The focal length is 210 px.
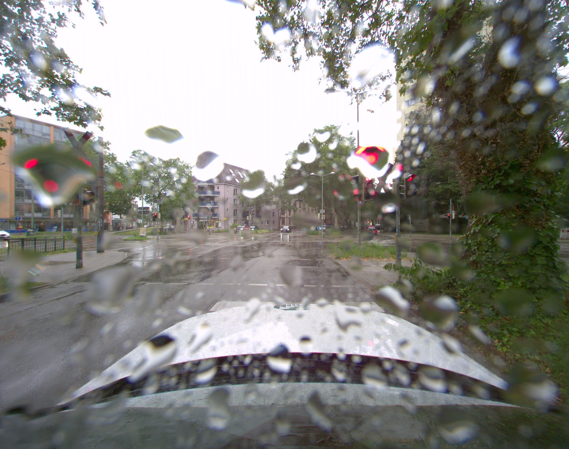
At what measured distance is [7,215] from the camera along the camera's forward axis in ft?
139

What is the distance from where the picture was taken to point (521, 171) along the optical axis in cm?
2497

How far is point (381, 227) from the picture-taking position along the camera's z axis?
151ft

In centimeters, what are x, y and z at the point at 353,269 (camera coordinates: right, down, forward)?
(210, 150, 688)

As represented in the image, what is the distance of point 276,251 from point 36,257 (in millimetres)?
12126

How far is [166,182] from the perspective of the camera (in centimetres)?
3935

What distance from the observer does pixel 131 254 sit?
11.8 meters

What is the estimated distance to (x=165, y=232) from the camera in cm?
3740

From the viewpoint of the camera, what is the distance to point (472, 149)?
10.2ft

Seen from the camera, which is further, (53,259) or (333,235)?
(333,235)

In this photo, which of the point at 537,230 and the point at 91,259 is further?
the point at 537,230

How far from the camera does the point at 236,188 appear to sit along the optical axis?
57.0m

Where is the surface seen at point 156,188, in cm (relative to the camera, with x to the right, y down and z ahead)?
(-2100, -552, 3396)

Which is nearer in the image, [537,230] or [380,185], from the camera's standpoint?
[380,185]

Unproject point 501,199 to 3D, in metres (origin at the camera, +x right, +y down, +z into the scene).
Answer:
(24.08, -2.64, 24.03)

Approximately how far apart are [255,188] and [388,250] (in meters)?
45.3

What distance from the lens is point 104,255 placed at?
10.8m

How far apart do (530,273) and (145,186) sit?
40.4m

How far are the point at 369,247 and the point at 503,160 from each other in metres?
23.8

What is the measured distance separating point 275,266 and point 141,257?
22213 mm

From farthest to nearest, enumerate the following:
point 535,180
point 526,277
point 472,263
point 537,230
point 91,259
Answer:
1. point 535,180
2. point 537,230
3. point 91,259
4. point 526,277
5. point 472,263

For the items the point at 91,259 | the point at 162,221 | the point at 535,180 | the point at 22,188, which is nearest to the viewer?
the point at 91,259

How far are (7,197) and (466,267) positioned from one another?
231 ft
